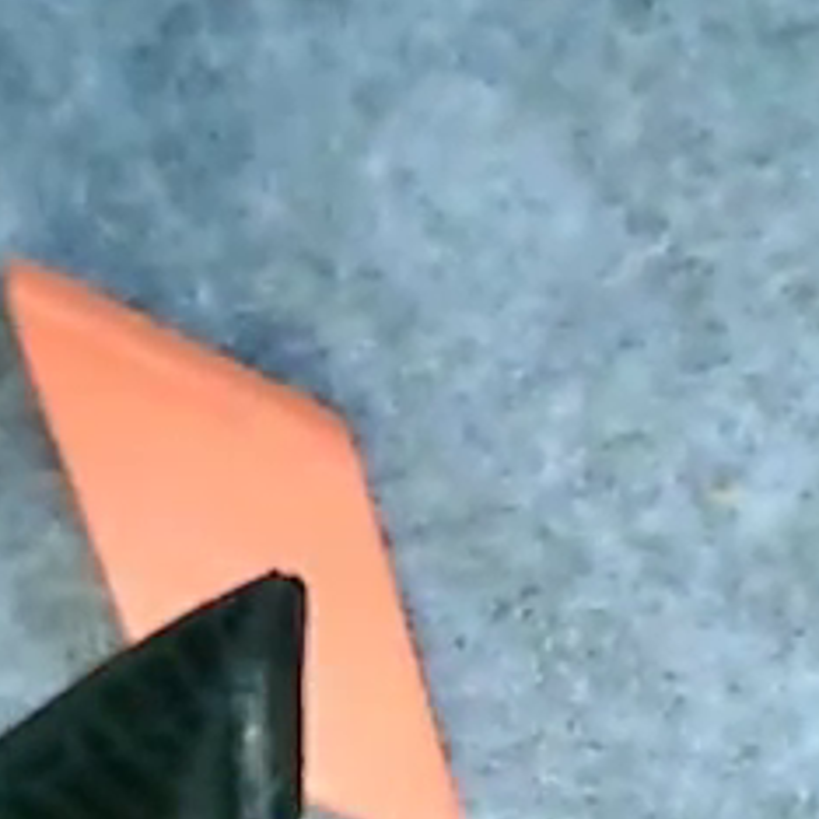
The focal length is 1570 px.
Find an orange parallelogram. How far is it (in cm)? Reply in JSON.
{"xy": [215, 509], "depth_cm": 14.1}
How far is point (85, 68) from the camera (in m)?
0.136
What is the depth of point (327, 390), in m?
0.149
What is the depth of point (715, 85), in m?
0.146
